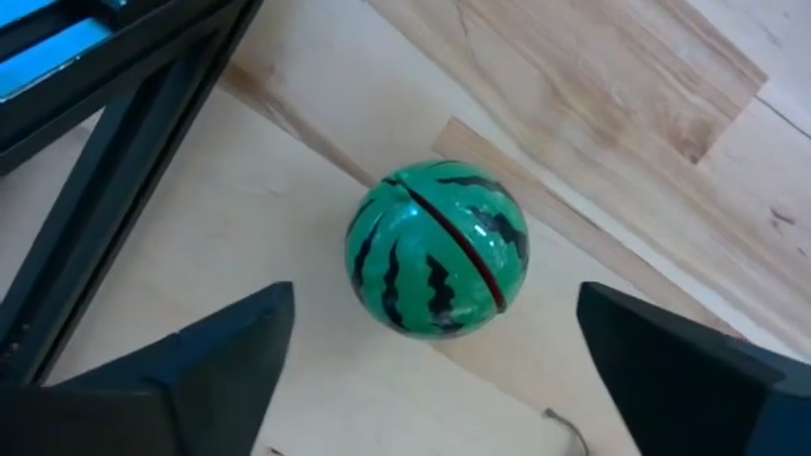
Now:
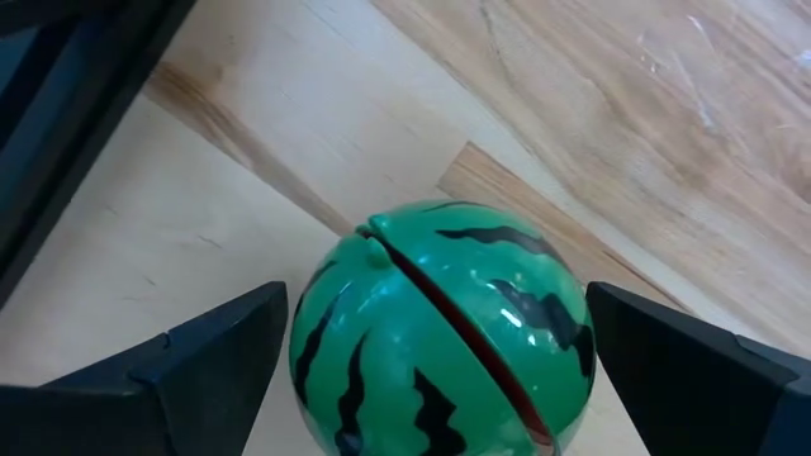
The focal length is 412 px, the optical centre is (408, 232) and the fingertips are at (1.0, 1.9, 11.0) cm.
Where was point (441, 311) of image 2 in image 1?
[441, 224]
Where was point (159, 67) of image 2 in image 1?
[229, 66]
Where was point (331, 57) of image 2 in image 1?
[352, 55]
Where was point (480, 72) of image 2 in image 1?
[460, 66]
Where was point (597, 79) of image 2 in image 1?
[542, 70]
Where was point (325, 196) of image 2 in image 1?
[352, 157]
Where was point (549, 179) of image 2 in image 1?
[508, 141]
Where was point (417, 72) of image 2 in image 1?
[414, 66]
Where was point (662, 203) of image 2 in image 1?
[586, 157]
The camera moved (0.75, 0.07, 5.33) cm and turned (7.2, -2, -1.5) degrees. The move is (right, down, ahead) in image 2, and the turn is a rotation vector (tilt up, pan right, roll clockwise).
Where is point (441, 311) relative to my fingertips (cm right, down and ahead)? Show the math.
Match in image 1: (441, 224)
Lens distortion: small
Without the rotation = (441, 224) rotated by (-7.2, 2, 1.5) degrees = (455, 277)
Shift in y = 277 − 311 = -34 px
Pixels from centre = 277 − 232 = 45 px
Depth = (focal length × move down − pixels from centre × move ahead) / shift = (412 × 0.07 − 45 × 5.33) / (-34) = (28.84 − 239.85) / (-34) = -211.01 / (-34) = 6.2 cm
Right of the camera = (x − centre x) × depth / focal length = (441 − 408) × 6.2 / 412 = 0.5 cm
Down from the camera = (y − centre y) × depth / focal length = (311 − 232) × 6.2 / 412 = 1.2 cm
Offset = (right, down, depth) − fingertips = (0.5, 1.2, 6.2) − (1.0, 1.9, 11.0) = (-0.5, -0.7, -4.8) cm
If I closed now, would that point be between the fingertips? no
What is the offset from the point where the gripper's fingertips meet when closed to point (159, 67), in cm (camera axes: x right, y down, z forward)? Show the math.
Match in image 1: (229, 66)
Lens distortion: small
Without the rotation = (229, 66) rotated by (-7.2, 2, 1.5) degrees = (256, 121)
Shift in x = 256 − 159 = 97 px
Pixels from centre = 256 − 408 = -152 px
Depth = (focal length × move right − pixels from centre × move ahead) / shift = (412 × 0.75 − (-152) × 5.33) / 97 = (309 − (-810.16)) / 97 = 1119.16 / 97 = 11.5 cm
Right of the camera ≈ -7.1 cm
Down from the camera ≈ -4.7 cm
Offset = (right, down, depth) − fingertips = (-7.1, -4.7, 11.5) − (1.0, 1.9, 11.0) = (-8.1, -6.6, 0.5) cm
If I closed now, would that point be between the fingertips? no
